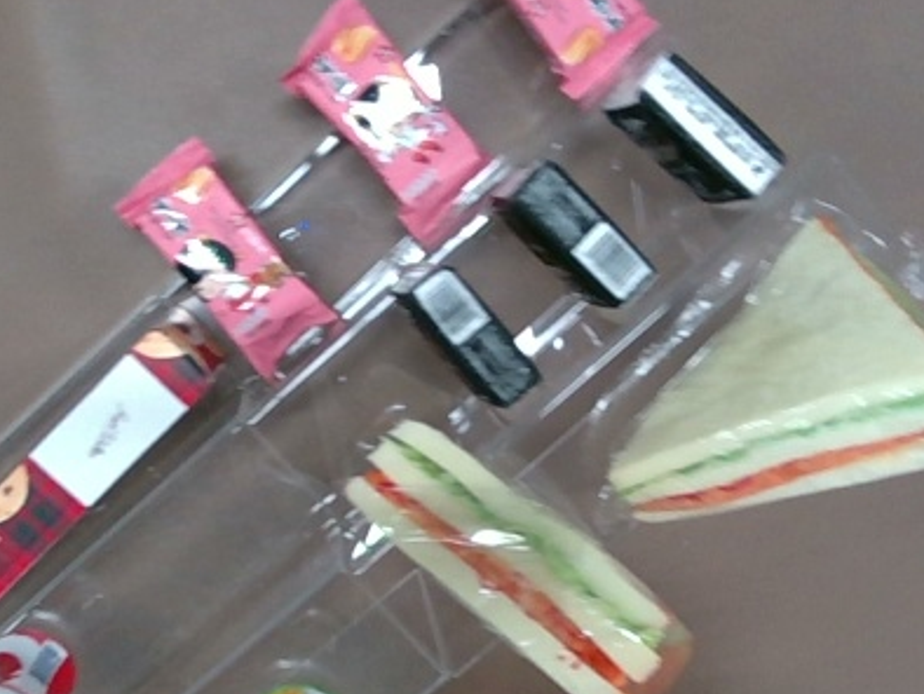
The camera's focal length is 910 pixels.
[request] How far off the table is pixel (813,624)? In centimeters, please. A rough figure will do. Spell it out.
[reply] zero centimetres
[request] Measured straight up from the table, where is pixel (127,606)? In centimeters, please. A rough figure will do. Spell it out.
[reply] two centimetres
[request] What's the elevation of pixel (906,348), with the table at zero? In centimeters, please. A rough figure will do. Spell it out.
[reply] twenty-four centimetres
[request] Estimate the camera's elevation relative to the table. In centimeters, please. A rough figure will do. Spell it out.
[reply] fifty-five centimetres
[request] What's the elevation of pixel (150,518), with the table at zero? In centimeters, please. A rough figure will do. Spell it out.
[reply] two centimetres
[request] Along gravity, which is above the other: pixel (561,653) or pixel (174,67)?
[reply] pixel (561,653)
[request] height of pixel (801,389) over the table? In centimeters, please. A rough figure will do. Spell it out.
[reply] twenty-two centimetres
